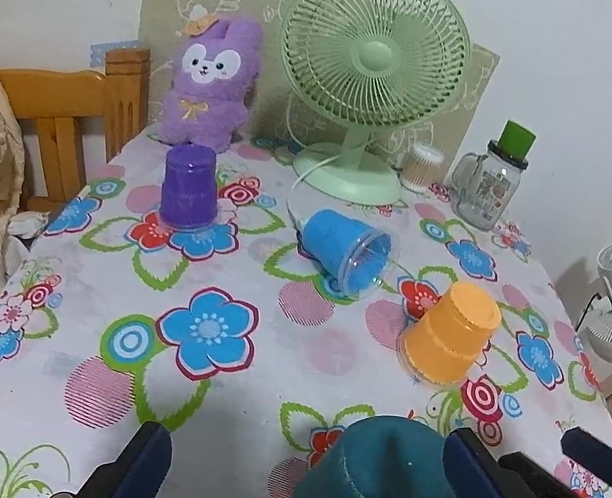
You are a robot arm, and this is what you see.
- In this picture, how far from the camera is the chair located at (72, 115) (millimetres)? Number only.
= 552
- Using depth, how far is the spot at (375, 256) from the spot at (341, 49) (millimetres)? Number only.
= 237
- Based on this photo, what's the distance between the spot at (556, 392) and the chair located at (72, 115) (millimetres)? Number only.
= 852
- Distance of the spot at (483, 76) from the lens (millimetres)? Number only.
= 553
- If you measured straight from the spot at (11, 213) to the spot at (274, 103) with a ruler, what would you get (millimetres)? Number only.
= 555
- In this picture, how far from the camera is the spot at (274, 103) (millimetres)? Number only.
= 609
- what depth is the spot at (341, 49) at
Report lengths in millimetres. Number only.
= 371
